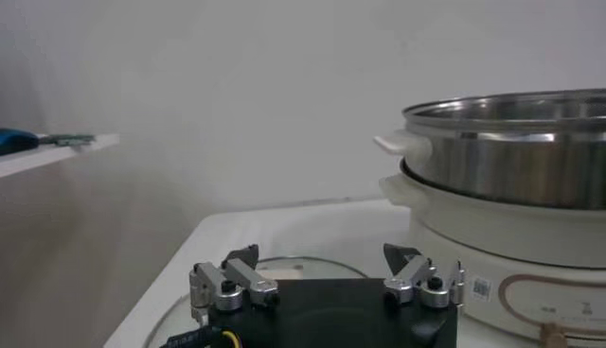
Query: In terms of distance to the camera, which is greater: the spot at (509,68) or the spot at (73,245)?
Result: The spot at (73,245).
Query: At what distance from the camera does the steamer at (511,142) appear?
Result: 25.1 centimetres.
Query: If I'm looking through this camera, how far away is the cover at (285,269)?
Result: 46.0 centimetres.
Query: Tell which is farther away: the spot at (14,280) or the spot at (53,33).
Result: The spot at (14,280).
